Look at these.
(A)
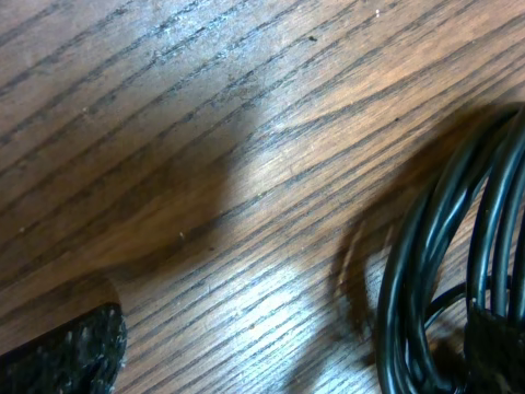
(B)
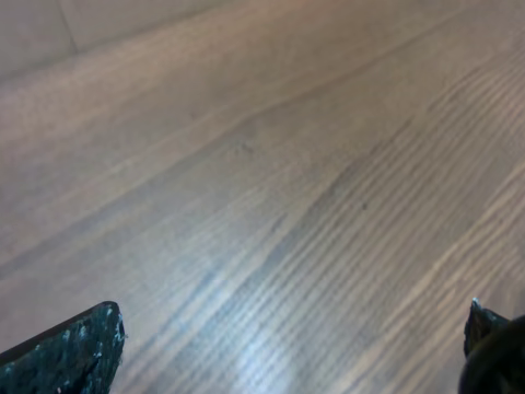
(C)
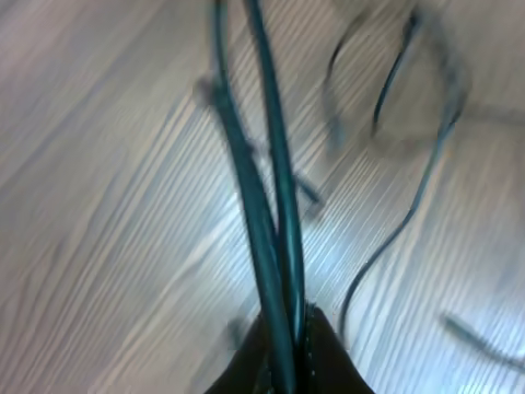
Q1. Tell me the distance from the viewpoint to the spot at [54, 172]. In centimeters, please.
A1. The camera is 40.3 cm from the spot at [54, 172].

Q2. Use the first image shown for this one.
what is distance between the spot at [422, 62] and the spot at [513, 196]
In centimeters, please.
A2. Around 4.8 cm, point to point.

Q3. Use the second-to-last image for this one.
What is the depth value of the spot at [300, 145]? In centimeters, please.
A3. Roughly 34.4 cm.

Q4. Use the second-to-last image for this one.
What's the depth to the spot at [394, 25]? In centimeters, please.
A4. The camera is 46.4 cm from the spot at [394, 25].

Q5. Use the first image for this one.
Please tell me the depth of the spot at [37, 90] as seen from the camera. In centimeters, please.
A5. About 8.6 cm from the camera.

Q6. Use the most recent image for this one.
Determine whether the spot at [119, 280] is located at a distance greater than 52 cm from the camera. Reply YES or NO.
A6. NO

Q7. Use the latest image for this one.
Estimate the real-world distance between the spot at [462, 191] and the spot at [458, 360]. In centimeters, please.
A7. Just about 16.8 cm.

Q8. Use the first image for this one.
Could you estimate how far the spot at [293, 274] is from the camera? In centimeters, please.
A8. Maybe 11.2 cm.

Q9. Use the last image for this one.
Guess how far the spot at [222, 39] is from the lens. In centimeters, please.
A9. The depth is 43.2 cm.

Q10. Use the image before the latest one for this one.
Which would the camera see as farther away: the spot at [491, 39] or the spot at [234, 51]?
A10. I think the spot at [491, 39].

